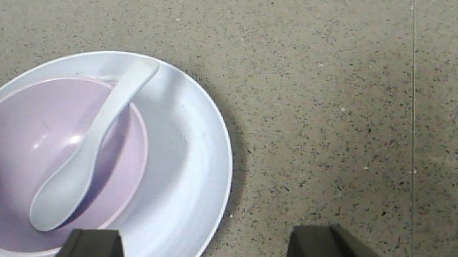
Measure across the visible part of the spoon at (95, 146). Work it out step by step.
Actual size: about 15.0 cm
Opposite edges: (36, 228), (157, 62)
Size in pixels = sqrt((157 - 36)^2 + (228 - 62)^2) = 205 px
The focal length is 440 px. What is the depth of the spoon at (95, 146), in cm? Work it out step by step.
Distance from the camera = focal length * actual size / size in pixels = 440 * 15.0 / 205 = 32.2 cm
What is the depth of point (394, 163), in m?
0.339
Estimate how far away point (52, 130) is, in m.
0.355
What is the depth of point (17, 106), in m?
0.333
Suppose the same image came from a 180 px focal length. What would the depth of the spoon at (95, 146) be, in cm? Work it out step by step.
Distance from the camera = focal length * actual size / size in pixels = 180 * 15.0 / 205 = 13.2 cm
